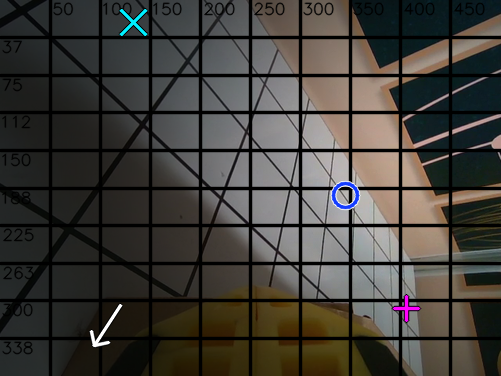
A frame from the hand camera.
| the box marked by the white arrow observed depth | 17.1 centimeters. |
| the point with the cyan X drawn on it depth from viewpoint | 26.4 centimeters. |
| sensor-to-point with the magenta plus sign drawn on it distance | 70.4 centimeters. |
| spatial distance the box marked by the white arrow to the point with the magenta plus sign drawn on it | 72.1 centimeters. |
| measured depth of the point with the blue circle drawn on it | 56.2 centimeters. |
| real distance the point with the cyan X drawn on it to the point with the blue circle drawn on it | 43.3 centimeters. |
